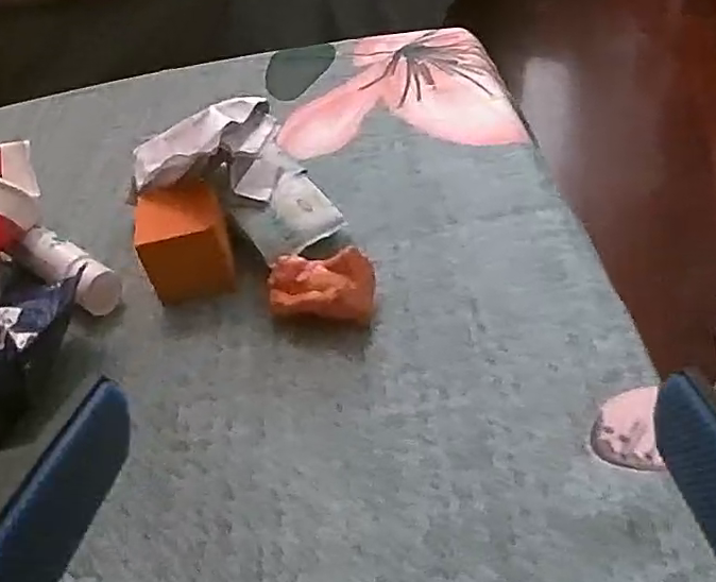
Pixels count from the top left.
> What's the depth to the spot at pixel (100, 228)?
0.318 m
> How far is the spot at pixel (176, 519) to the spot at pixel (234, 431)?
0.039 m
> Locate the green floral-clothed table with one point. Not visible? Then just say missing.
(394, 549)
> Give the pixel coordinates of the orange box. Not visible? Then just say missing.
(187, 246)
